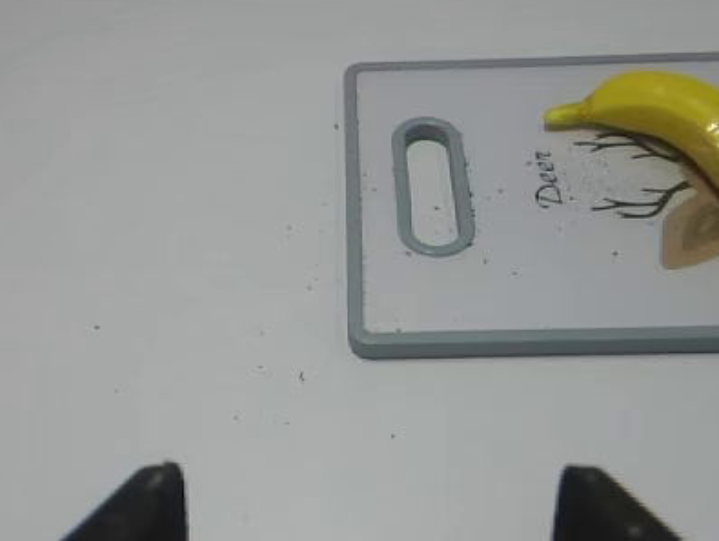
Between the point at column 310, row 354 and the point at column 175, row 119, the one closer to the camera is the point at column 310, row 354.
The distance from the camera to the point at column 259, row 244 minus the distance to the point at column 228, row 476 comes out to nine centimetres.
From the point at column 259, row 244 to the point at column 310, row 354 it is eight centimetres.
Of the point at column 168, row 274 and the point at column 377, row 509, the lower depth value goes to the point at column 377, row 509.
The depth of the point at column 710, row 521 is thirty-six centimetres.
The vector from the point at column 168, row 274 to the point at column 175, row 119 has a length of thirteen centimetres.
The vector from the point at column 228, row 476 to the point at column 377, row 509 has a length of seven centimetres.
